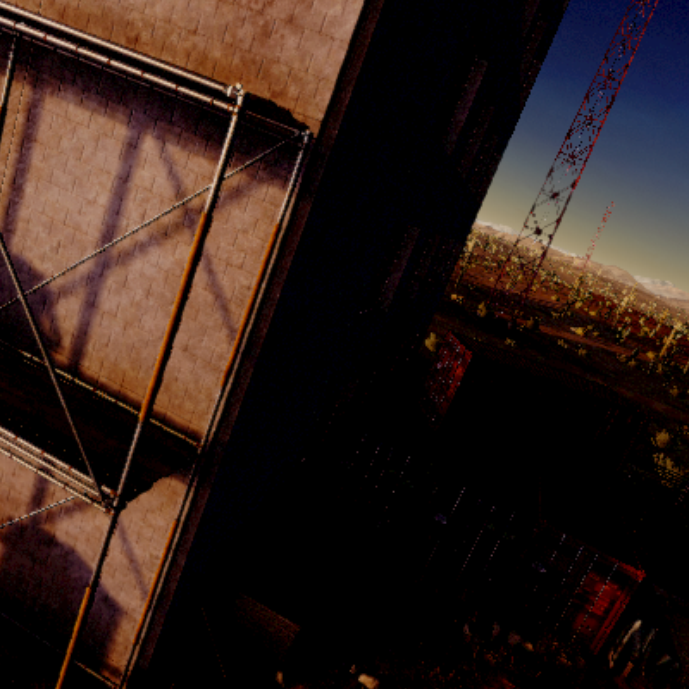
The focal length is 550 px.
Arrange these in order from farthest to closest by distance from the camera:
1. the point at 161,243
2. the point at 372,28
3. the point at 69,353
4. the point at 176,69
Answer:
1. the point at 69,353
2. the point at 161,243
3. the point at 372,28
4. the point at 176,69

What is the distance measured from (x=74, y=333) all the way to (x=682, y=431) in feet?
201

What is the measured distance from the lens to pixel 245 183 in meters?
6.47

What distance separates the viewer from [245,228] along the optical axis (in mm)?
6552

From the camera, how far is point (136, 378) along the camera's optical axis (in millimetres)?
7319

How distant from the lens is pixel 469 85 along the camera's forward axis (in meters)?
12.6

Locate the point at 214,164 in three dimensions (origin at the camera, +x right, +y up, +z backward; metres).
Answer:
(-1.53, 2.13, -6.55)

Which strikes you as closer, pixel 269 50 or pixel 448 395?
pixel 269 50

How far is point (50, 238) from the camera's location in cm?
740

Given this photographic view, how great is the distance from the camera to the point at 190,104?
6263 mm

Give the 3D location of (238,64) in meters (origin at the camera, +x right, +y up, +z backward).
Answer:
(-1.19, 3.18, -6.28)

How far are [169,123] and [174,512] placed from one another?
16.3 ft

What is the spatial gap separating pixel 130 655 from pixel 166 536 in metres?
1.78

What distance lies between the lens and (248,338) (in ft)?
22.3

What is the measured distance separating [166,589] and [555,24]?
77.7ft

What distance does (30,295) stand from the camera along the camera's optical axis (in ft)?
25.0

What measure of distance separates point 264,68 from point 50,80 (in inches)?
115

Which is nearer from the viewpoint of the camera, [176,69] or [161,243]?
[176,69]

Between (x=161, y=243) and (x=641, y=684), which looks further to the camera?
(x=641, y=684)

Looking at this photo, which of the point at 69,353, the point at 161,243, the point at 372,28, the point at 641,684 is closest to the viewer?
the point at 372,28

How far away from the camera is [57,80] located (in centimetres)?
701

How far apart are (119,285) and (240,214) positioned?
194 cm

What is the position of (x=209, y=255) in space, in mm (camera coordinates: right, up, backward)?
(-1635, 1080, -6746)
